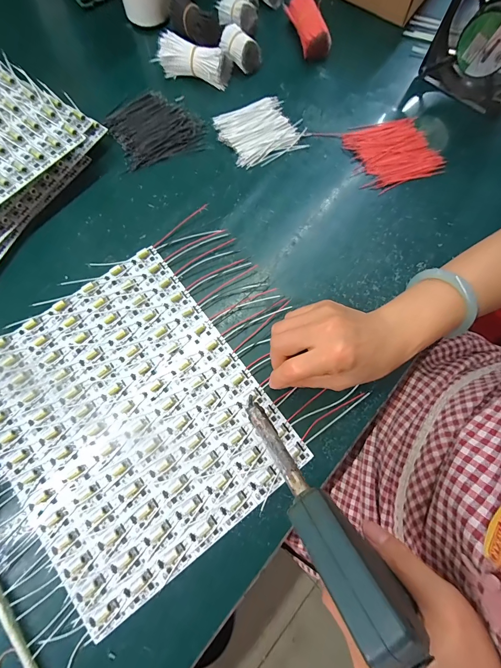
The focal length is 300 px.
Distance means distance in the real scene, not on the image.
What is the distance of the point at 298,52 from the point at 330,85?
73 millimetres

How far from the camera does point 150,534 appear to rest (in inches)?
10.77

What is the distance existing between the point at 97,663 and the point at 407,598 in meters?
0.256

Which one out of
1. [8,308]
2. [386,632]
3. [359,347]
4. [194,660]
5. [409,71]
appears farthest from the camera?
[409,71]

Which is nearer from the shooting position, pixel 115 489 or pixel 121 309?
pixel 115 489

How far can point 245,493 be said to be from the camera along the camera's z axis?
0.935 ft

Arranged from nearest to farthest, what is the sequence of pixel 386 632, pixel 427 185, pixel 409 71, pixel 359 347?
1. pixel 386 632
2. pixel 359 347
3. pixel 427 185
4. pixel 409 71

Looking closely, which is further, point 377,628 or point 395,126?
point 395,126

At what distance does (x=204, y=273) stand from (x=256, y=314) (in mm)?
78

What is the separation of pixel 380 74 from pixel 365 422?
462mm

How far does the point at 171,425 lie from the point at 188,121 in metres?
0.374

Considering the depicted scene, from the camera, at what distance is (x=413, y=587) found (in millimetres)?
191

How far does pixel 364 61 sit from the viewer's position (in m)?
0.419

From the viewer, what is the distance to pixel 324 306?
26.7 cm

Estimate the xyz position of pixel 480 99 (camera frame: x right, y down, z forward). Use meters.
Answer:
(0.302, -0.308, 0.395)

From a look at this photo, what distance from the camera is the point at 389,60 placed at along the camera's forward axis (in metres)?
0.416

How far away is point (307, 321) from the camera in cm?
26.1

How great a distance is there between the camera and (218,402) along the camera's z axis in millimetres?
306

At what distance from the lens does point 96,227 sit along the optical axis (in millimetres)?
354

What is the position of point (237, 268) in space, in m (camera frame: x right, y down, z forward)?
(-0.015, -0.075, 0.345)

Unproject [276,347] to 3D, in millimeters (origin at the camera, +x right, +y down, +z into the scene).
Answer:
(23, 12, 264)

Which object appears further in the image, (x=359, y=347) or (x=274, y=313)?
(x=274, y=313)

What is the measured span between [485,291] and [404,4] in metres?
0.454
